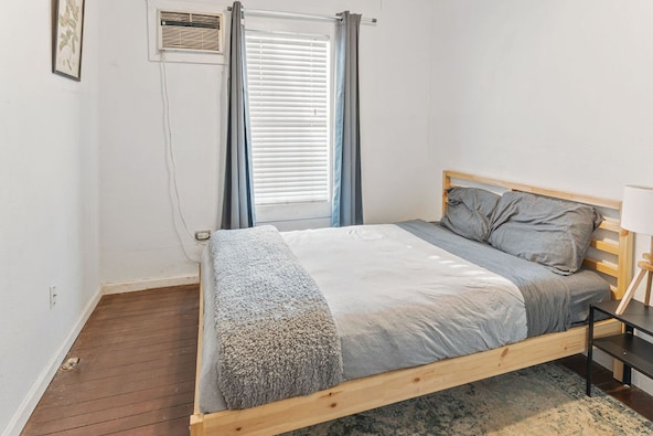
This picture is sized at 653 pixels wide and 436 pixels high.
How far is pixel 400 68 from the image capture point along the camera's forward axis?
4.17 meters

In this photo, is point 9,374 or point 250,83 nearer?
point 9,374

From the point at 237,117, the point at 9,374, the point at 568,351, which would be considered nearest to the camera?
the point at 9,374

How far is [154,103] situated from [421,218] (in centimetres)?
264

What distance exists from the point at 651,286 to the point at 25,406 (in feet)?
10.1

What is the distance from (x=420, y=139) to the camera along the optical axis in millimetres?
4312

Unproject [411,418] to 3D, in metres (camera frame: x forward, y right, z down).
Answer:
(2.08, 0.41, 0.96)

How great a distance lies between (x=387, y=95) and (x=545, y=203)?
194cm

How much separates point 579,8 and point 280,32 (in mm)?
2265

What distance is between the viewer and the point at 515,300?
2161 millimetres

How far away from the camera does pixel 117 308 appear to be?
3362 mm

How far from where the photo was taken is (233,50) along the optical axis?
3592mm

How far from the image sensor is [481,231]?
3.13 meters

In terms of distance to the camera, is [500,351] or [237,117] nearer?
[500,351]

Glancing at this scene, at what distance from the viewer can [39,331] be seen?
226 cm

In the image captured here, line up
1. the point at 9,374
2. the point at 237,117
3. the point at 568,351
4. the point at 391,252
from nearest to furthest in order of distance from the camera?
the point at 9,374 → the point at 568,351 → the point at 391,252 → the point at 237,117

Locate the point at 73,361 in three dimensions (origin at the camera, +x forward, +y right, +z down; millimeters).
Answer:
(2581, -1467, 832)

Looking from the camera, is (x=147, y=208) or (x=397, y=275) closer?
(x=397, y=275)

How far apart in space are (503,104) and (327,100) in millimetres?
1545

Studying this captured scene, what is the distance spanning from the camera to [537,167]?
2.98 meters

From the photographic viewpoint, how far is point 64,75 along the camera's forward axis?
263 cm

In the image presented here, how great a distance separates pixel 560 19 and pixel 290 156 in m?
2.31

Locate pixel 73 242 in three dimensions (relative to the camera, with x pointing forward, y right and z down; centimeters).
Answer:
(287, -163, 16)
